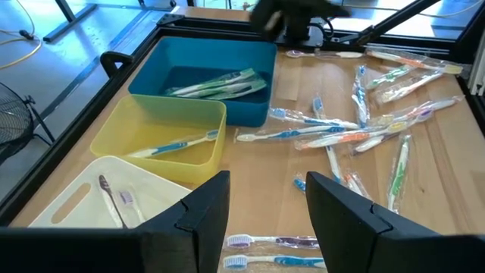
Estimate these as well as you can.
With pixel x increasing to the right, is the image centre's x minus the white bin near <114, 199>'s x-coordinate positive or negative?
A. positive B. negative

A.

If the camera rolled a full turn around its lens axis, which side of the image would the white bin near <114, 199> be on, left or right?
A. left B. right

A.

